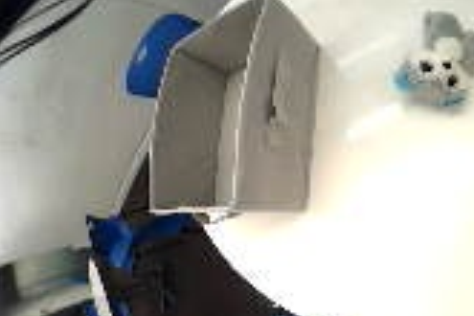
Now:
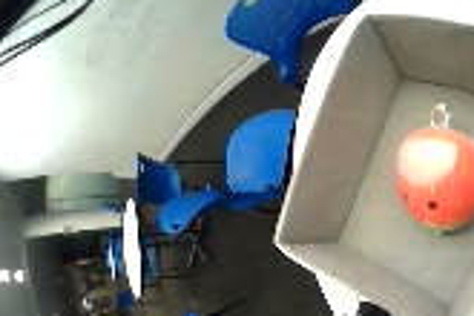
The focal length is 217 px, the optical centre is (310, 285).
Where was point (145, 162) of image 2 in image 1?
[93, 220]
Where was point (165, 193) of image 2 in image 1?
[114, 239]
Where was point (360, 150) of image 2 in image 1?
[204, 133]
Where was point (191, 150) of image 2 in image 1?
[135, 203]
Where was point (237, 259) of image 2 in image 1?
[200, 289]
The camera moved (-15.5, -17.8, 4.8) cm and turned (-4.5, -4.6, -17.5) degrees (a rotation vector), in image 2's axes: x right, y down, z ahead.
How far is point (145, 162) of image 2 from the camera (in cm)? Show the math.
Match in image 1: (93, 220)
Lens distortion: too large to triangulate
Estimated depth ~ 123.8 cm
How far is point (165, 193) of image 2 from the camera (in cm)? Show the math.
Match in image 1: (114, 239)
Lens distortion: too large to triangulate
Estimated depth ~ 140.8 cm
